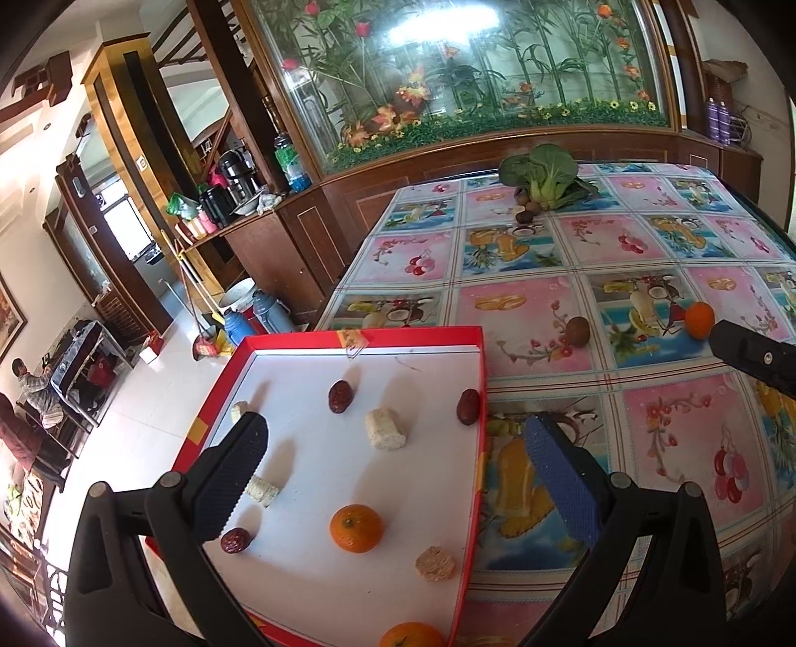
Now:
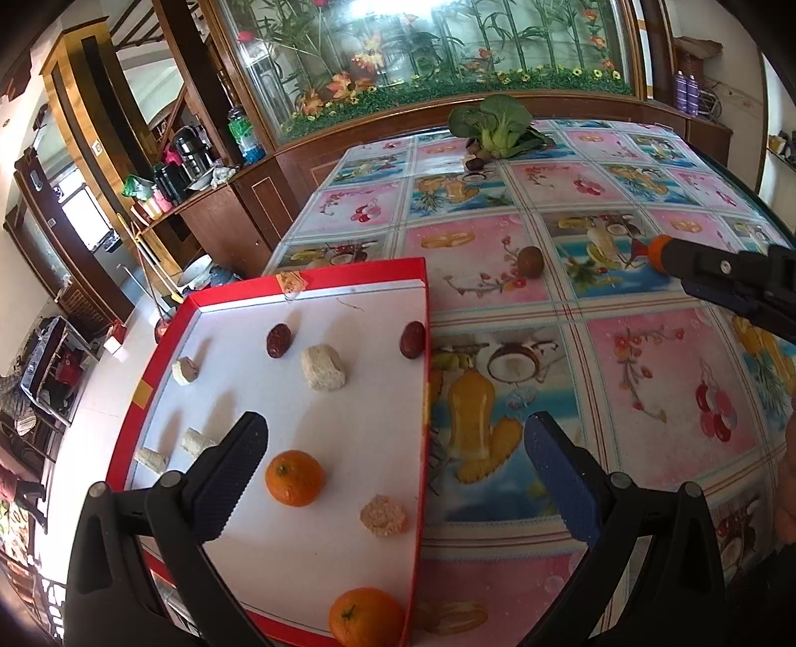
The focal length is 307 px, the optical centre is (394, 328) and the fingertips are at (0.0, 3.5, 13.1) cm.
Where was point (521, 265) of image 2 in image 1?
[569, 335]
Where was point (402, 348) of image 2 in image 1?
[459, 414]
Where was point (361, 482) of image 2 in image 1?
[416, 534]
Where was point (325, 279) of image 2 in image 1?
[385, 339]
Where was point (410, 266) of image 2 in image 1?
[467, 332]
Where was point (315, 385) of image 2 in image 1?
[377, 446]
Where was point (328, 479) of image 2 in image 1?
[386, 530]
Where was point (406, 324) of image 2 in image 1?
[463, 391]
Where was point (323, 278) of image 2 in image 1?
[383, 337]
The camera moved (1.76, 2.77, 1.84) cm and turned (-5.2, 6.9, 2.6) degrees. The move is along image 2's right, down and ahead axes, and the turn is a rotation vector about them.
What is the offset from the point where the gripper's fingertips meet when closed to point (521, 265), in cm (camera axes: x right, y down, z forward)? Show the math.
In image 1: (569, 335)
Lens distortion: too large to triangulate
Depth ≈ 22.0 cm
Right of the camera ≈ 9.8 cm
Down from the camera ≈ -4.8 cm
Offset = (right, down, depth) - fingertips = (9.8, -4.8, 22.0) - (0.0, 3.5, 13.1) = (9.8, -8.3, 8.9) cm
Would the fingertips close on that exact spot? no
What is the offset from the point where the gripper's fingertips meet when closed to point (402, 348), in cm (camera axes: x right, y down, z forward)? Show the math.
In image 1: (459, 414)
Lens distortion: too large to triangulate
Depth ≈ 20.1 cm
Right of the camera = (x - centre x) * depth / focal length = (402 - 394) * 20.1 / 307 = 0.5 cm
Down from the camera = (y - centre y) * depth / focal length = (348 - 328) * 20.1 / 307 = 1.3 cm
Offset = (right, down, depth) - fingertips = (0.5, 1.3, 20.1) - (0.0, 3.5, 13.1) = (0.5, -2.2, 7.0) cm
Would the fingertips close on that exact spot? no
